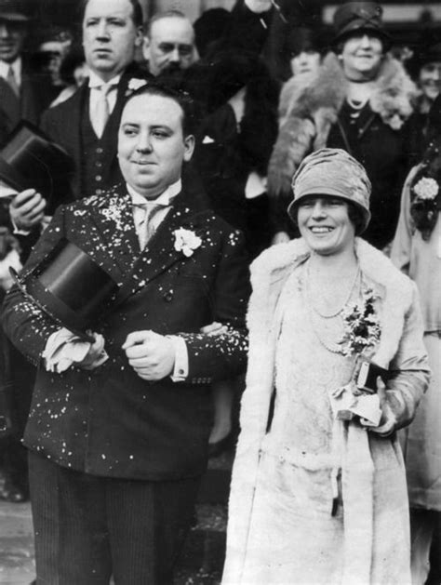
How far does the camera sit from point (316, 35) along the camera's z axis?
140 inches

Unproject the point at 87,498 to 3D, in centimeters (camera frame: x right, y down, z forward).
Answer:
(-45, 70, 314)

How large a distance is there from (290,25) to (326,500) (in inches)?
70.4

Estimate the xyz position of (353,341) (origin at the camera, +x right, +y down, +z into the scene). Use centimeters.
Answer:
(43, 16, 299)

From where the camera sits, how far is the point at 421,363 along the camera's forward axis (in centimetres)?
304

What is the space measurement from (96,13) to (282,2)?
2.35ft

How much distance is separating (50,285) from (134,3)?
4.10 feet

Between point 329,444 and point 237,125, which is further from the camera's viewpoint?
point 237,125

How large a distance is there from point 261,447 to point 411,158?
4.16 ft

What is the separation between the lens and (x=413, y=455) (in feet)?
11.3

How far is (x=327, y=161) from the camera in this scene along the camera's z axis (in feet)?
10.0

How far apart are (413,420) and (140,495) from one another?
1.05 metres

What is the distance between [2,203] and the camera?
3.62 meters

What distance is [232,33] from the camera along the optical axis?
3.56 metres

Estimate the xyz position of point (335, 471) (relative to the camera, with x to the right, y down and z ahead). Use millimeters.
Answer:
(370, 575, 2965)

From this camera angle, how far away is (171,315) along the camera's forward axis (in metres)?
3.16

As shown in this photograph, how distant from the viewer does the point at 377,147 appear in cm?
353

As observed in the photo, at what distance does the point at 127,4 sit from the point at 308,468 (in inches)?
73.9

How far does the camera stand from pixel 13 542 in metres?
3.59
